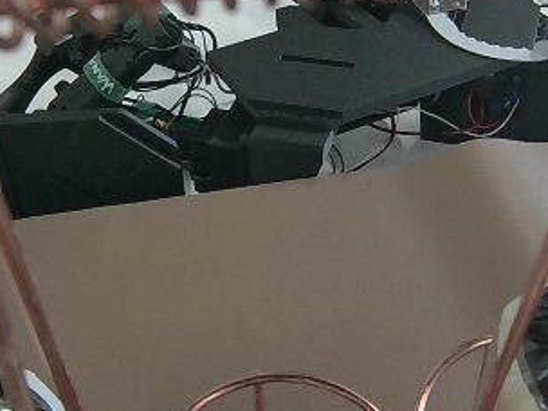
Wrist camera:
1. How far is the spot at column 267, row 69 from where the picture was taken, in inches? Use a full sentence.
The distance from the camera to the spot at column 267, row 69 is 22.6 in.
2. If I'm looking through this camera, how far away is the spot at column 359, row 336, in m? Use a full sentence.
From where the picture was taken, the spot at column 359, row 336 is about 0.440 m away.
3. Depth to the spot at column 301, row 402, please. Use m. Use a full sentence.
The camera is separated from the spot at column 301, row 402 by 0.412 m.
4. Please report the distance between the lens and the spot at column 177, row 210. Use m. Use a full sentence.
The spot at column 177, row 210 sits 0.506 m from the camera.
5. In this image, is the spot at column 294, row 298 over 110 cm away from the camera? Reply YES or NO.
NO
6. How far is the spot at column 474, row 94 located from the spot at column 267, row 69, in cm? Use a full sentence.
Between the spot at column 474, row 94 and the spot at column 267, row 69, the distance is 17.6 cm.
